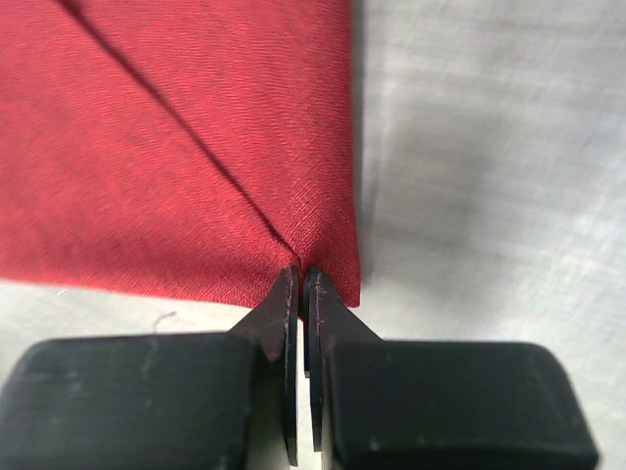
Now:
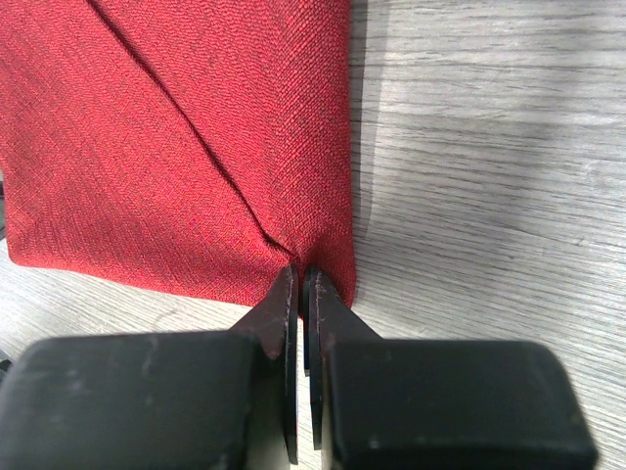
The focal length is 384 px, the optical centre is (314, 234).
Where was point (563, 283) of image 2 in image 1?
hidden
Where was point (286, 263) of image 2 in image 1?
moved
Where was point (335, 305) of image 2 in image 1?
on the gripper
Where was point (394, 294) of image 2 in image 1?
hidden
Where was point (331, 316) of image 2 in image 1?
on the gripper
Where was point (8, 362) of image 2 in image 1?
on the gripper
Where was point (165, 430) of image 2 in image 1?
on the gripper
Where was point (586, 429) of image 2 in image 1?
on the gripper
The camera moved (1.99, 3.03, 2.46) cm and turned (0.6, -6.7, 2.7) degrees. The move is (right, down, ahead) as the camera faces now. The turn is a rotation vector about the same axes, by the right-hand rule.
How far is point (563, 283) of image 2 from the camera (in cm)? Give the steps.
Match in image 1: hidden, so can't triangulate
Depth ≈ 11.0 cm
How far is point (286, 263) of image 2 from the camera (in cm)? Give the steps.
Match in image 1: it moved, so can't triangulate
Depth ≈ 15.1 cm
